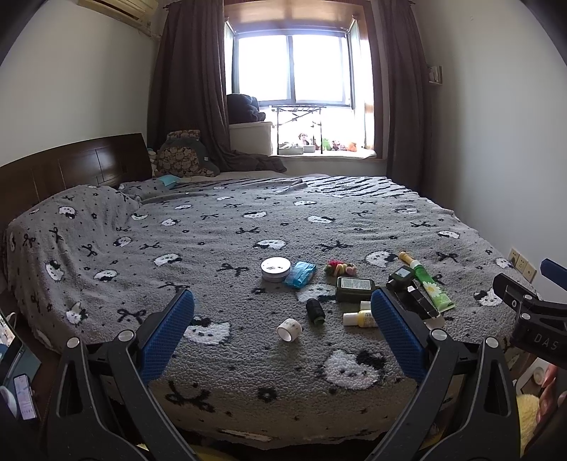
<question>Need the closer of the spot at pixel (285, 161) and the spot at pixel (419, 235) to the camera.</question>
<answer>the spot at pixel (419, 235)</answer>
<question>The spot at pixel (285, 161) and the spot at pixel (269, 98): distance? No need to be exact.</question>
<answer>1.0 m</answer>
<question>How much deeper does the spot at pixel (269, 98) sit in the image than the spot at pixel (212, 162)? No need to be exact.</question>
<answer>0.5 m</answer>
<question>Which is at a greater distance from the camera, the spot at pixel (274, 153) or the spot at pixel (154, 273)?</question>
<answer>the spot at pixel (274, 153)</answer>
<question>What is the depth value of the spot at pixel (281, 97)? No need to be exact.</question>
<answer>2.2 m</answer>
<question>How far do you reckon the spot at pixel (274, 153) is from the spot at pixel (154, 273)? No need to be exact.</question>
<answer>1.6 m</answer>
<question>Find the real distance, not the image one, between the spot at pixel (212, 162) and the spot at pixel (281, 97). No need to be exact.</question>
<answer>1.2 m</answer>
